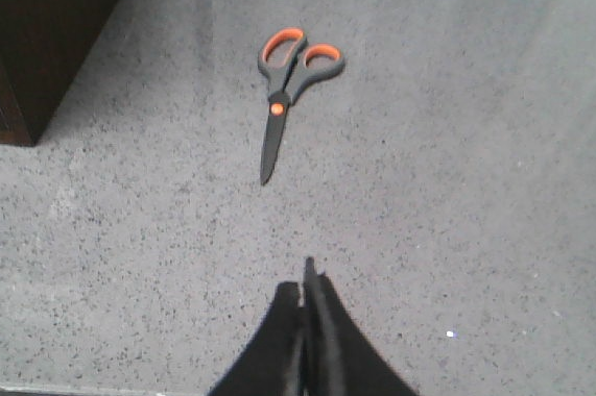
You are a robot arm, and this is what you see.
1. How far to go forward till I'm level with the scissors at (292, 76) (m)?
0.365 m.
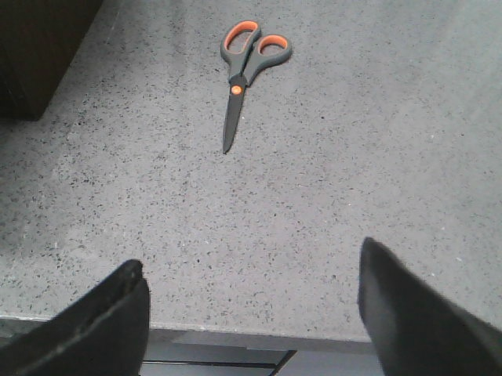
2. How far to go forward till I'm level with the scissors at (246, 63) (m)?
0.348 m.
